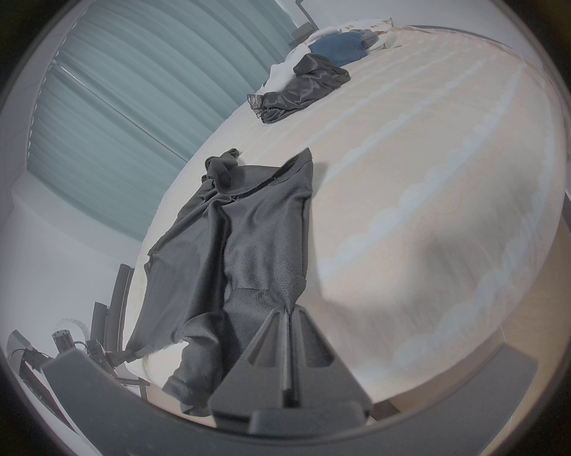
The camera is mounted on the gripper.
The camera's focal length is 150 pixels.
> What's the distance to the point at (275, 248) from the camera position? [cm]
12.5
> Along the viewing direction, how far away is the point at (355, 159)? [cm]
13.5
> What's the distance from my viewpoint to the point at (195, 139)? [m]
1.299
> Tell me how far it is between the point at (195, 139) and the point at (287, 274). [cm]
176.2
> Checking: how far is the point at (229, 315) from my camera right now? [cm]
12.2
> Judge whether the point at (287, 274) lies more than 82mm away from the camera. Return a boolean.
True
